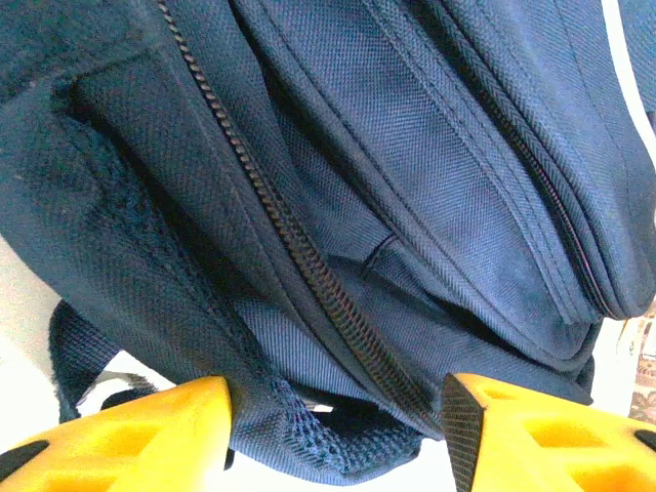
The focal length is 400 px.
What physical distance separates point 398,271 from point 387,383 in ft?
0.111

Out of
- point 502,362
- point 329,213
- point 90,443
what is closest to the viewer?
point 90,443

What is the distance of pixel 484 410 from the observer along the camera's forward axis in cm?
7.1

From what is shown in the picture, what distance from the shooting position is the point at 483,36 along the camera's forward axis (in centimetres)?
9.4

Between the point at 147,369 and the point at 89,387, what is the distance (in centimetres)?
1.5

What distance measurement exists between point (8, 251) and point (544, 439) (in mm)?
126

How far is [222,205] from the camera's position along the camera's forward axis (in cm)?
8.0

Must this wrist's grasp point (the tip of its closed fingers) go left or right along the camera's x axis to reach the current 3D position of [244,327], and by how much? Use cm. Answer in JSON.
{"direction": "left", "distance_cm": 2.1}

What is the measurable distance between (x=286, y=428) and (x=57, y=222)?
2.56 inches

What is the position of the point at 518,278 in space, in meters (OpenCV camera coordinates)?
(0.060, 0.010, 0.128)

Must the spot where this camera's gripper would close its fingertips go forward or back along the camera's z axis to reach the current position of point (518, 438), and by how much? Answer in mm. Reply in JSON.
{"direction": "back", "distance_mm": 31}

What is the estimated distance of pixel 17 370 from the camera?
100 millimetres

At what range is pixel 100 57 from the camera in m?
0.072

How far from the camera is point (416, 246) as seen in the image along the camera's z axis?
0.362 feet

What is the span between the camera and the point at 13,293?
0.323ft

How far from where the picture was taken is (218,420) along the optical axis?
0.084 meters

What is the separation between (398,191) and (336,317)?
0.121ft

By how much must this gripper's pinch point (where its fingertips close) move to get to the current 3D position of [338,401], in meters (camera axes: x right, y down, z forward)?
(0.000, 0.008, 0.016)

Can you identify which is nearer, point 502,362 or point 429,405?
point 429,405

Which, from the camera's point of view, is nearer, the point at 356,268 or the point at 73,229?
the point at 73,229

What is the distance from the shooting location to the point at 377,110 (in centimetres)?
9.7

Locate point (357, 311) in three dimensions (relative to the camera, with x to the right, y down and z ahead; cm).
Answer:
(0.6, 1.5, 9.2)

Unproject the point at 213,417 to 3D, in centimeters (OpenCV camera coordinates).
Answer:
(-2.4, 3.5, 8.0)

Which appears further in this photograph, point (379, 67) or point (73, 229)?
point (379, 67)

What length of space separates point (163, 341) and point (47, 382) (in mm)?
48

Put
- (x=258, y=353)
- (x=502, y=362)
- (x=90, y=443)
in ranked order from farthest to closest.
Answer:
(x=502, y=362)
(x=258, y=353)
(x=90, y=443)

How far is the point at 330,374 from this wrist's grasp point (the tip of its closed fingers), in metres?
0.009
